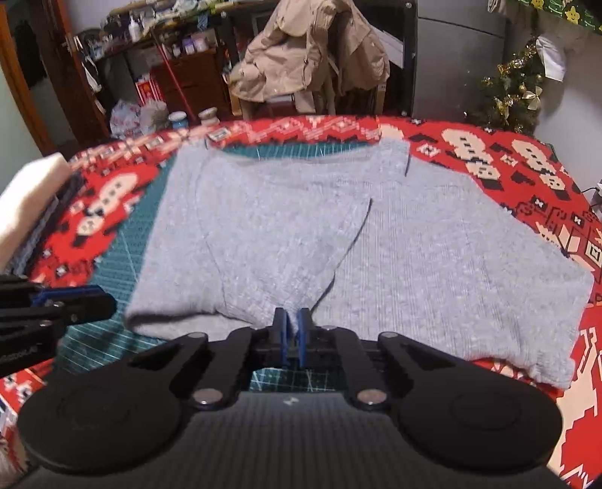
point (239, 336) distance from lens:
9.3 cm.
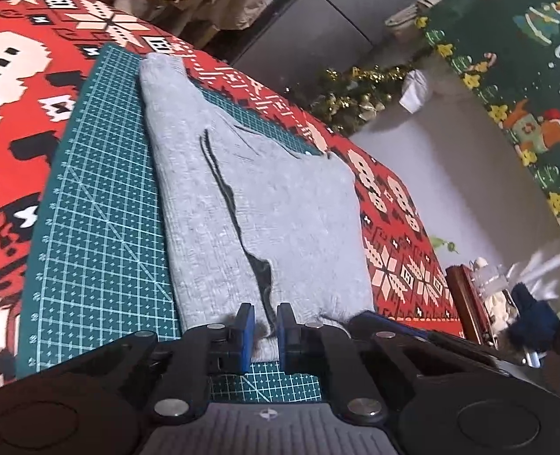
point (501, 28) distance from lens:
86.9 cm.
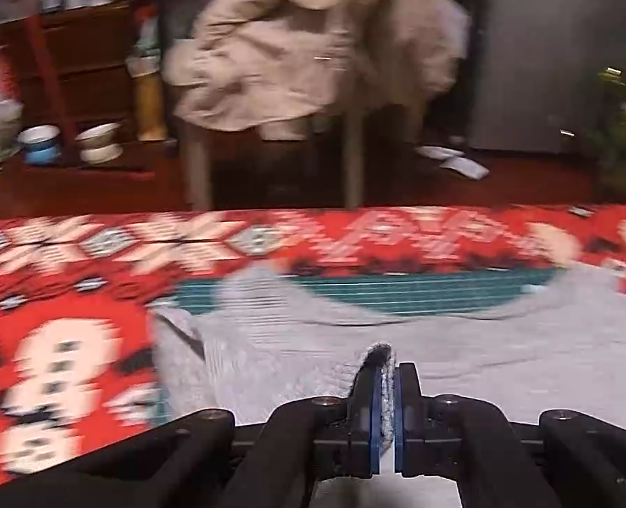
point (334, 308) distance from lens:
33.0 cm.
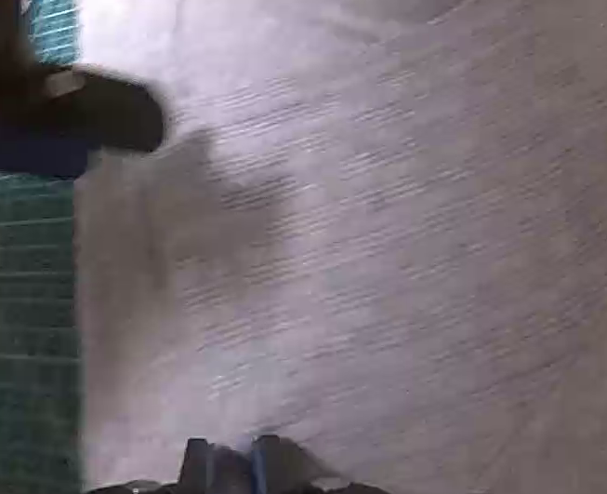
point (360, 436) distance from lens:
15.1 cm.
